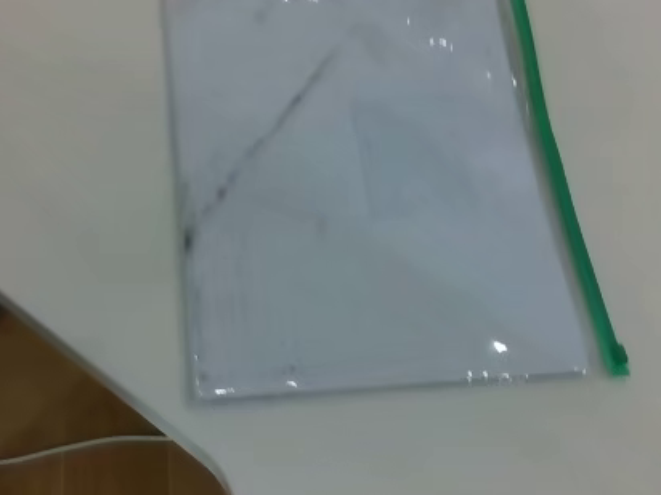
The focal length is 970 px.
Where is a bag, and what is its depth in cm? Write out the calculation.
Location: (385, 185)
Edges: (177, 190), (535, 160)
Size in pixels = √((535 - 177)² + (190 - 160)²) = 359 px
True size ≈ 21.9 cm
Depth = focal length × true size / size in pixels = 970 × 21.9 / 359 = 59.2 cm
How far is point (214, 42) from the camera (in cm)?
63.7
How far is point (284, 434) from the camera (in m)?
0.501
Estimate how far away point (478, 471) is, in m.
0.497
